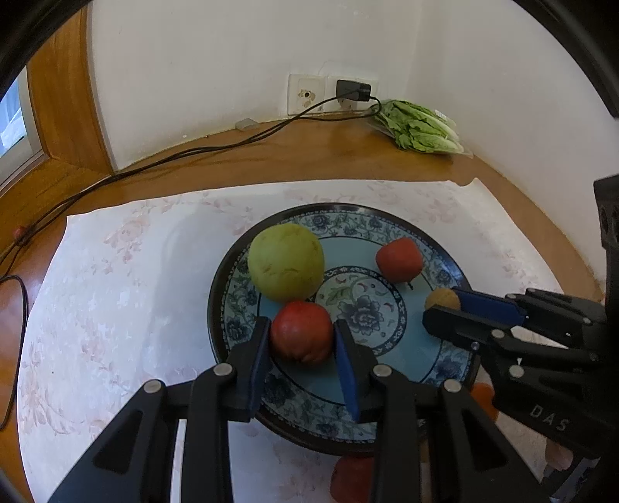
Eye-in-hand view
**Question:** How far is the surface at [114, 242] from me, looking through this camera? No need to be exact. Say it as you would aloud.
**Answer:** Seventeen centimetres

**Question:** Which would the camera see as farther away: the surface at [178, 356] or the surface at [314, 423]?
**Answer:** The surface at [178, 356]

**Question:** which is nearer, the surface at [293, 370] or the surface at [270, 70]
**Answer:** The surface at [293, 370]

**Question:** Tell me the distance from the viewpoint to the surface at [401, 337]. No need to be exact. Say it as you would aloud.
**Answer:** Thirteen centimetres

